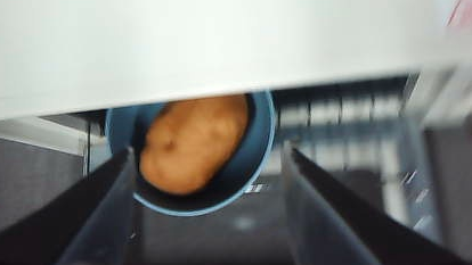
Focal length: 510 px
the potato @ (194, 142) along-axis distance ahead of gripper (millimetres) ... 185
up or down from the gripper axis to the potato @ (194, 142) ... down
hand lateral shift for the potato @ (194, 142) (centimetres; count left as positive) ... 1.3
